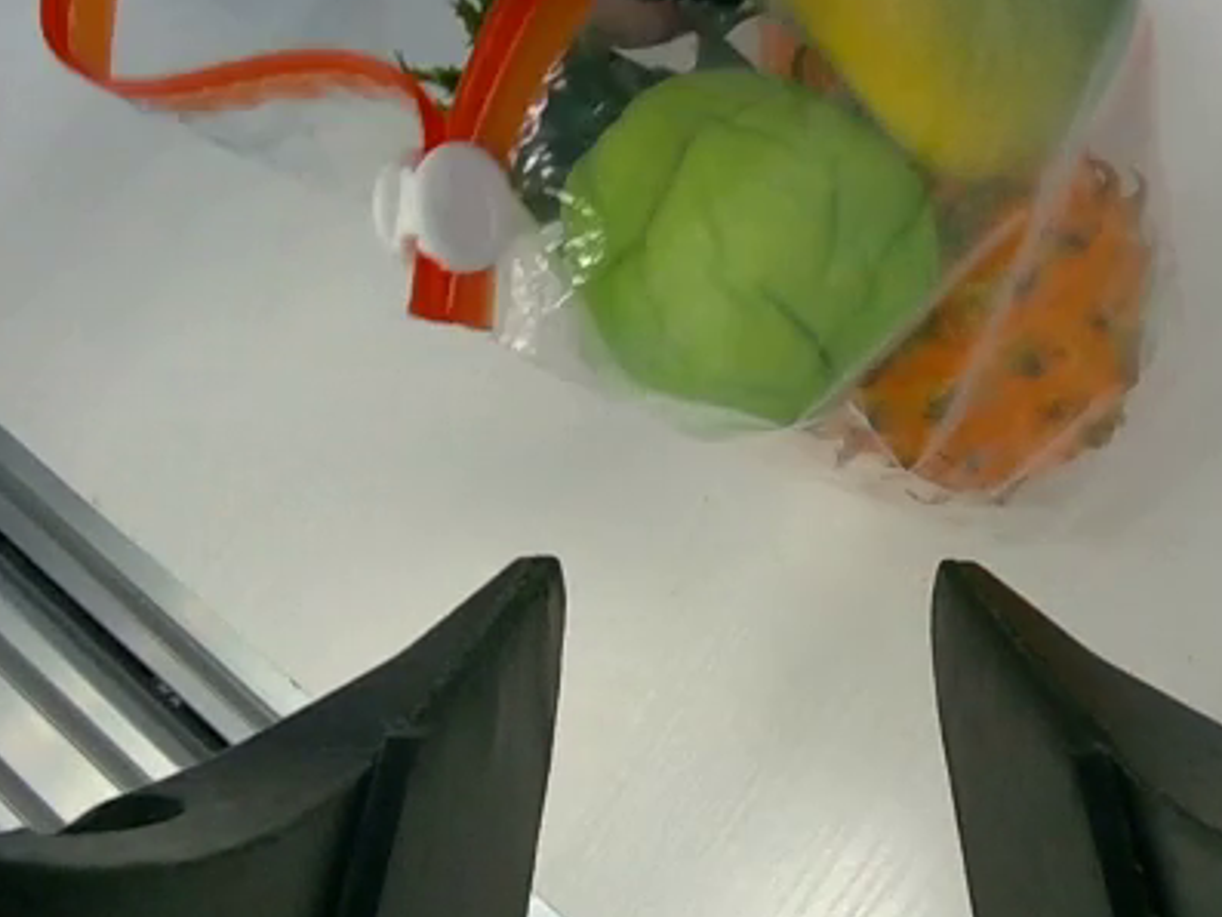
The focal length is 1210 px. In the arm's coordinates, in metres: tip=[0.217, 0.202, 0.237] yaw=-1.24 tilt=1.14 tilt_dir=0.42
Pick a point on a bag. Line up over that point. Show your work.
Bag: at (844, 210)
Spot straight below the gripper: (899, 684)
Offset right in the image: about 0.008 m, ignoring height (the point only appears left of the landing spot because of the viewpoint)
Offset up in the image: about 0.073 m
Image right, in the arm's axes = (cos(yaw), sin(yaw)) = (cos(-1.24), sin(-1.24)) = (0.325, -0.946)
Image up, in the arm's axes = (-sin(yaw), cos(yaw)) = (0.946, 0.325)
Move = offset right * image right + offset up * image up = 0.008 * (0.325, -0.946) + 0.073 * (0.946, 0.325) = (0.072, 0.016) m
Goal = tip + move = (0.217, 0.202) + (0.072, 0.016) = (0.289, 0.218) m
Distance to move = sqrt(0.072^2 + 0.016^2) = 0.074 m
Lined up to begin with (within 0.02 m)? 0.074 >= 0.02, so no
